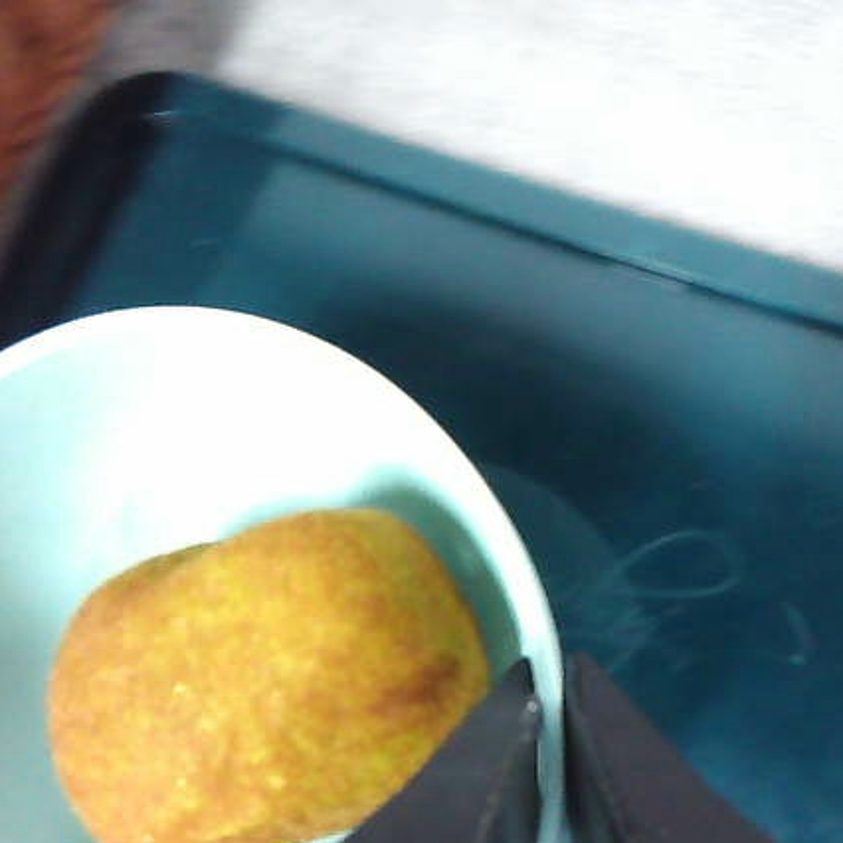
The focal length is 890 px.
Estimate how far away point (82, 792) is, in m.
0.133
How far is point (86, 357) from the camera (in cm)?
13.7
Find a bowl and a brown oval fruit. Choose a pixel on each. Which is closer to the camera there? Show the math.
Bowl: at (127, 436), depth: about 15.1 cm
Brown oval fruit: at (254, 683), depth: about 12.6 cm
Depths: 12.6 < 15.1
Closer: brown oval fruit
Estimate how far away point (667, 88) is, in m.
0.195
